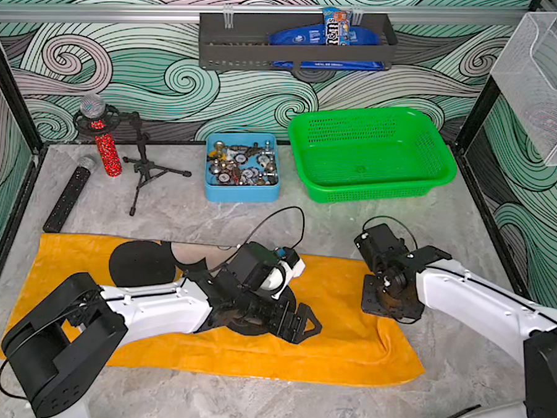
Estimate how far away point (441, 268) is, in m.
0.599
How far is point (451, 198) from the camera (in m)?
1.119
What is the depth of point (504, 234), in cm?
110.0
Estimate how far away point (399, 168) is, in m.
1.181
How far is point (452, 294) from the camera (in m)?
0.568
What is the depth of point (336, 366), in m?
0.849
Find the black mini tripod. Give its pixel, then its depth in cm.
(146, 169), 109.3 cm
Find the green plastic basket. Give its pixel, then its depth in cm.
(396, 154), 120.5 cm
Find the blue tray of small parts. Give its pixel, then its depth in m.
(244, 167), 1.174 m
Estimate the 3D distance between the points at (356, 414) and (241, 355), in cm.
22.7
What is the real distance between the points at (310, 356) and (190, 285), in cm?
35.6
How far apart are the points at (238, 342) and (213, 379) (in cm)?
8.2
